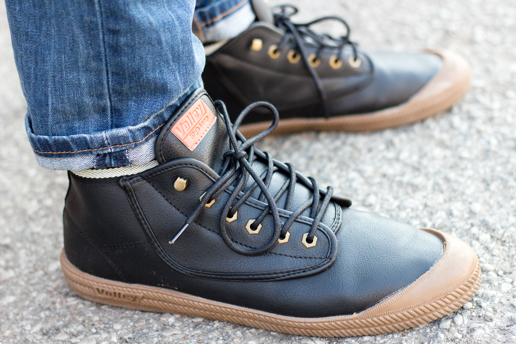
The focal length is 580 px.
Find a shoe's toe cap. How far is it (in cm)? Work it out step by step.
Location: (434, 287)
Endpoints: (364, 318), (476, 257)
Span in pixels = √((476 − 364)² + (318 − 257)²) = 128 px
Real span ≈ 8.8 cm
Distance from the camera = focal length × real span ÷ span in pixels = 580 × 8.8 ÷ 128 = 39.9 cm
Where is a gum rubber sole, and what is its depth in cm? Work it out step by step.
Location: (280, 322)
Endpoints: (70, 285), (463, 303)
Span in pixels = √((463 − 70)² + (303 − 285)²) = 393 px
Real span ≈ 27.9 cm
Distance from the camera = focal length × real span ÷ span in pixels = 580 × 27.9 ÷ 393 = 41.2 cm
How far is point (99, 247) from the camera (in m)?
0.428
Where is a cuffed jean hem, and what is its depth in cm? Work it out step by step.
Location: (104, 144)
Endpoints: (36, 159), (202, 85)
Span in pixels = √((202 − 36)² + (159 − 85)²) = 182 px
Real span ≈ 11.8 cm
Distance from the camera = focal length × real span ÷ span in pixels = 580 × 11.8 ÷ 182 = 37.6 cm
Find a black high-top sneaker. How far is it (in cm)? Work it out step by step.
Location: (253, 240)
Endpoints: (67, 200), (475, 290)
Span in pixels = √((475 − 67)² + (290 − 200)²) = 418 px
Real span ≈ 29.3 cm
Distance from the camera = focal length × real span ÷ span in pixels = 580 × 29.3 ÷ 418 = 40.7 cm
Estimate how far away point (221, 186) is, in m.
0.397
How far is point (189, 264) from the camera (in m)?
0.414
